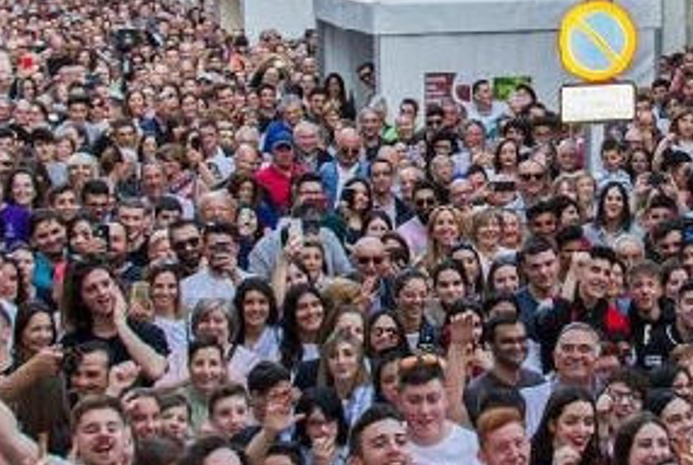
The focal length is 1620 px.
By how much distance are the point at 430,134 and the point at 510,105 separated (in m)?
2.42

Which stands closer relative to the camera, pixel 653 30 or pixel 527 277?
pixel 527 277

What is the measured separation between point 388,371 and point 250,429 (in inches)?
23.7

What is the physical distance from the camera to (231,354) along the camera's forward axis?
757cm

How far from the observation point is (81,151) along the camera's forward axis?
1240 centimetres

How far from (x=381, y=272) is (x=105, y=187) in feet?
7.79

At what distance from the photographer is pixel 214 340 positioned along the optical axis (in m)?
7.11

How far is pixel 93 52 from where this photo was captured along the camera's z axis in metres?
19.4

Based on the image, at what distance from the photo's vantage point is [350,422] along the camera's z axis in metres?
6.73

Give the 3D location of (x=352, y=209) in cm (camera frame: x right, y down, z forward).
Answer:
(4, -14, 1004)

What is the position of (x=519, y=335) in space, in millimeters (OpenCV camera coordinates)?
(743, 442, 6933)

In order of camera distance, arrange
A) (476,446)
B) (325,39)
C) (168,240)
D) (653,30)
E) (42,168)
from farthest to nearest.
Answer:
1. (325,39)
2. (653,30)
3. (42,168)
4. (168,240)
5. (476,446)

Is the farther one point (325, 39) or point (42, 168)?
point (325, 39)

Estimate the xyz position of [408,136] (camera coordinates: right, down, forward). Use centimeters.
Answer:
(51, -79, 1339)

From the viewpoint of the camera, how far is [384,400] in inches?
259

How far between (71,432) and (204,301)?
131cm

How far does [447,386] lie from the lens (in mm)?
6765

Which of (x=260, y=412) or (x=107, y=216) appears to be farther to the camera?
(x=107, y=216)

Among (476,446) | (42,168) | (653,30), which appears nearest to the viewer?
(476,446)

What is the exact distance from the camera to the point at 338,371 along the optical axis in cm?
693

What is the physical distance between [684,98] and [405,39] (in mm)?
2716

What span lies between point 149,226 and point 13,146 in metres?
2.43

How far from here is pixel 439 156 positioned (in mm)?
11471
